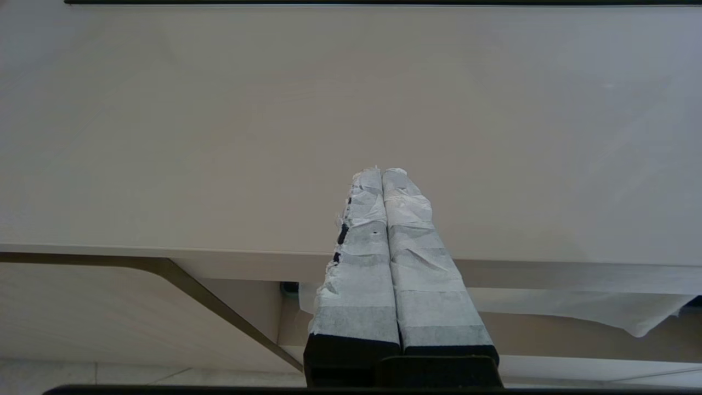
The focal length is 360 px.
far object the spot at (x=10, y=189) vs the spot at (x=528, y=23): spot at (x=528, y=23)
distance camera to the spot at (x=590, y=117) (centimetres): 29
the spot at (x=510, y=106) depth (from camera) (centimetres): 30
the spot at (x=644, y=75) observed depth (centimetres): 32
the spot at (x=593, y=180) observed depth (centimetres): 26
